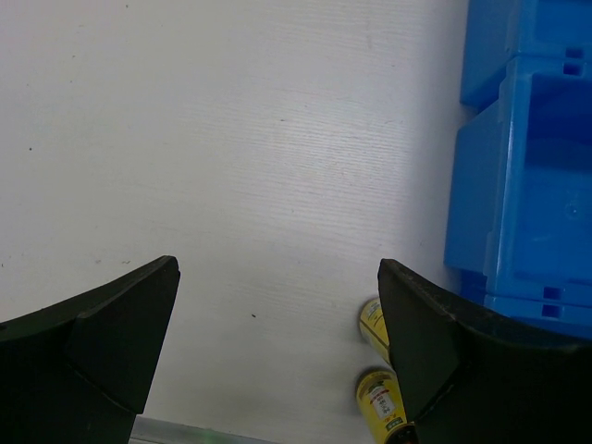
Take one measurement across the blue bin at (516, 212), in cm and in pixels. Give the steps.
Real size: about 15.3 cm
Edges: (518, 57), (518, 300)
Apparent size = 300 - 57 = 243 px
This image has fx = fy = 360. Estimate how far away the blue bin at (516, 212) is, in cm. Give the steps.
Depth = focal length * real size / apparent size = 360 * 15.3 / 243 = 22.7 cm
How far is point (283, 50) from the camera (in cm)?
34.6
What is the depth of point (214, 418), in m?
0.334
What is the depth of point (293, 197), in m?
0.340
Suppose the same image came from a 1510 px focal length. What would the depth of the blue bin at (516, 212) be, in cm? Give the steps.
Depth = focal length * real size / apparent size = 1510 * 15.3 / 243 = 95.1 cm
